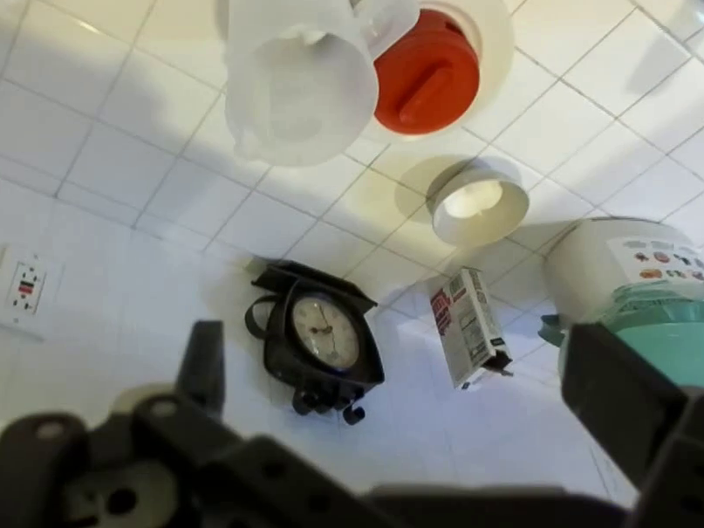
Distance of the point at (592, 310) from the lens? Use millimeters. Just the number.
899
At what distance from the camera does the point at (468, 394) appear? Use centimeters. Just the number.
117
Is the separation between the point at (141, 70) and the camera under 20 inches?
nope
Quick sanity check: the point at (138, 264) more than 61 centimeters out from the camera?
yep
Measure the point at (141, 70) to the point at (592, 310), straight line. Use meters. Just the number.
0.65
